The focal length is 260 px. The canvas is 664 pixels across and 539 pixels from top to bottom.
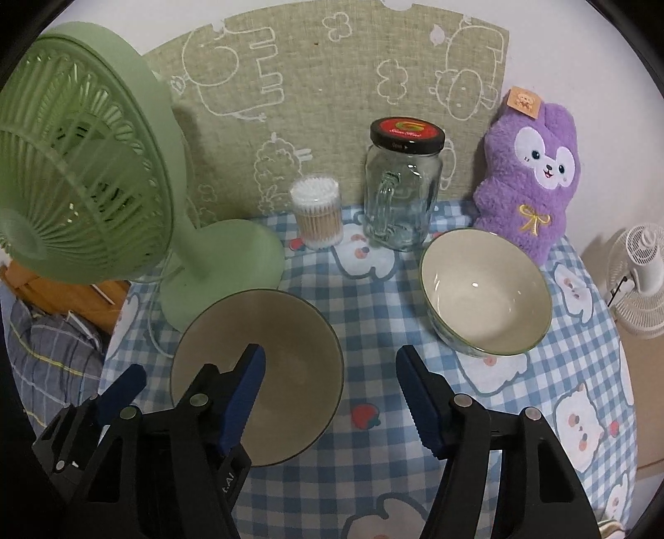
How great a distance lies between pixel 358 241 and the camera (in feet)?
1.008

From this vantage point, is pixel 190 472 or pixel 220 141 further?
pixel 220 141

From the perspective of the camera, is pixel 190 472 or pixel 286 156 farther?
pixel 286 156

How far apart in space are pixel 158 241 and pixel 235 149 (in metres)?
0.194

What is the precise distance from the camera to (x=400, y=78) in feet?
0.665

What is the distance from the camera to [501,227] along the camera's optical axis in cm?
24.4

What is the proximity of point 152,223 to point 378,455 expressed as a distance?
0.227 m

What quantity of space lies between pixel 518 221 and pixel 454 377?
7.39 inches

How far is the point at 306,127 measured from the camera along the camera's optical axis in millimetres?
253

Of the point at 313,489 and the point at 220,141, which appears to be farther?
the point at 220,141

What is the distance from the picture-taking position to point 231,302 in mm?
189

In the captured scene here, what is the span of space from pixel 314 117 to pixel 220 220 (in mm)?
205

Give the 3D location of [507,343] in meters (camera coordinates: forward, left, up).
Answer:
(0.168, -0.144, -0.048)

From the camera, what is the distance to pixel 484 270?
0.216 meters

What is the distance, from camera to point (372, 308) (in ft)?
0.824

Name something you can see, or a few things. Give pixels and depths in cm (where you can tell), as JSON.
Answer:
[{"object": "lidded glass jar", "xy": [401, 191]}, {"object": "purple plush", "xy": [531, 183], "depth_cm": 19.8}, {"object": "cream bowl", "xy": [486, 290], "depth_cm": 21.7}, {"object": "cotton-swab tub", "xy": [318, 216], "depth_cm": 26.4}]

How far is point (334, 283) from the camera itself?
0.899 feet

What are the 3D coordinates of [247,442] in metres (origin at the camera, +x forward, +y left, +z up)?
(0.139, 0.054, -0.104)
